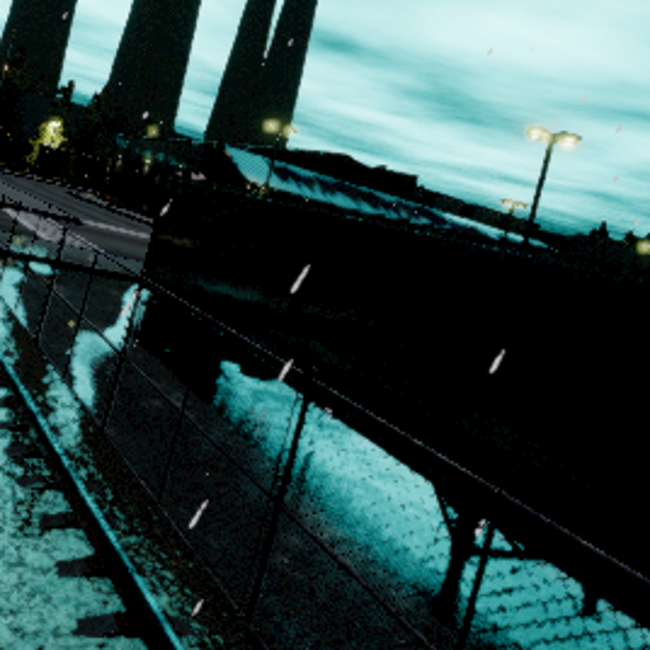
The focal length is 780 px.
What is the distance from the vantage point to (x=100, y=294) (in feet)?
75.8

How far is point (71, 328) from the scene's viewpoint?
55.3 feet

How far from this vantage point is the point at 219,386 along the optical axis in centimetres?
1618

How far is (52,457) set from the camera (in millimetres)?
8232

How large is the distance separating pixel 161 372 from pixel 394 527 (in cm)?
640

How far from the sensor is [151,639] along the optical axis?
228 inches

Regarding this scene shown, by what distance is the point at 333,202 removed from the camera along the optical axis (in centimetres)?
6385

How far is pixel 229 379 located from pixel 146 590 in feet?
36.3

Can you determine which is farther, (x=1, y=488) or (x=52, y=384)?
(x=52, y=384)

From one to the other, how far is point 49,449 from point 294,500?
385cm

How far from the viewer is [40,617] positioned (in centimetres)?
570

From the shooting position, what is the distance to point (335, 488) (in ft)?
40.0

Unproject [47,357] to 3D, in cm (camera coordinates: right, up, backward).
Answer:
(-464, -54, -1258)

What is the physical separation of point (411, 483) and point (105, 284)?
49.3ft

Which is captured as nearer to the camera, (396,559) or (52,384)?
(396,559)

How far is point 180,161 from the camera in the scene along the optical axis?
232 feet

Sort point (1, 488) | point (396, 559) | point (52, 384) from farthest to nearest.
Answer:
point (52, 384)
point (396, 559)
point (1, 488)

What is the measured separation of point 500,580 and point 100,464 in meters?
5.22

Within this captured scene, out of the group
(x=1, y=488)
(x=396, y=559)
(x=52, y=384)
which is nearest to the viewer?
(x=1, y=488)

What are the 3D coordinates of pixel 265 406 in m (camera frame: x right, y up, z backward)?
(-1.28, -1.52, -15.79)

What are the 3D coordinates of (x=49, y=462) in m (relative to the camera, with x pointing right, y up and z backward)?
(-2.94, -1.42, -8.18)

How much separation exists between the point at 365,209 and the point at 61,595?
202ft
